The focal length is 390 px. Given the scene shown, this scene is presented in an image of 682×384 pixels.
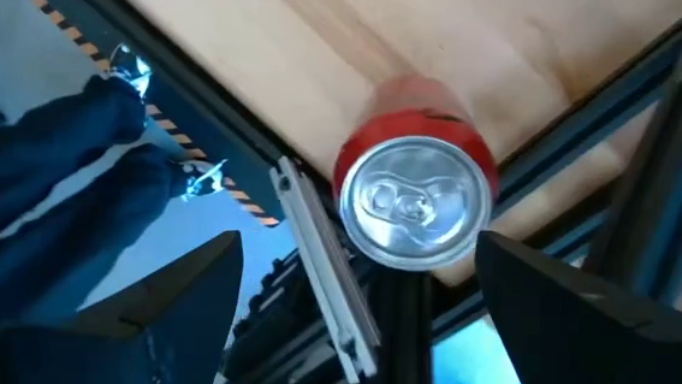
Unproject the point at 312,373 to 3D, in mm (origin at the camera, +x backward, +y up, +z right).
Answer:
(-343, -159, -26)

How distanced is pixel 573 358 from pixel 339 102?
0.212 m

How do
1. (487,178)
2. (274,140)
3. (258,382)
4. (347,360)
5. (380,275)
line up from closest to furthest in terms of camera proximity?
1. (487,178)
2. (347,360)
3. (380,275)
4. (274,140)
5. (258,382)

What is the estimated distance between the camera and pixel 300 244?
23.6 centimetres

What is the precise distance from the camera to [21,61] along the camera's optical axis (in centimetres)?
101.8

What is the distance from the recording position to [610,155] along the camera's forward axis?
233mm

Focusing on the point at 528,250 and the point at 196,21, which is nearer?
the point at 528,250

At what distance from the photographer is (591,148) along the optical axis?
222mm

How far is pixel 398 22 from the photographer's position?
23.3 centimetres

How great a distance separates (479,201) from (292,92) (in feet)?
0.536

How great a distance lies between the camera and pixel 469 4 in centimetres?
22.1

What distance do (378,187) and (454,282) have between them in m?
0.174

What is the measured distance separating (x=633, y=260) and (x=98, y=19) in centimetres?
33.3

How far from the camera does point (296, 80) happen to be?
26.0 cm

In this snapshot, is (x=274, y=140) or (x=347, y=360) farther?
(x=274, y=140)

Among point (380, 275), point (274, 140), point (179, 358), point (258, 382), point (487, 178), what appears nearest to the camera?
point (179, 358)

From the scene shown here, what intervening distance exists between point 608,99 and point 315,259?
0.181 meters

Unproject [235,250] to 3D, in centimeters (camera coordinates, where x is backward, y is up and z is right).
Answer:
(-9.2, -1.4, -2.5)

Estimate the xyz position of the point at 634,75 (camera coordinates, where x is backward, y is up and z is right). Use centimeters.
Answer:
(-20.4, 6.0, 15.2)

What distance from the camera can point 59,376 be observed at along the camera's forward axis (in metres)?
0.043

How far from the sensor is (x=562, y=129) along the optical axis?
22.5cm

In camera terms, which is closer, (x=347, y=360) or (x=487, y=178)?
(x=487, y=178)

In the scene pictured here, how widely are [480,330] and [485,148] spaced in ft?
0.605
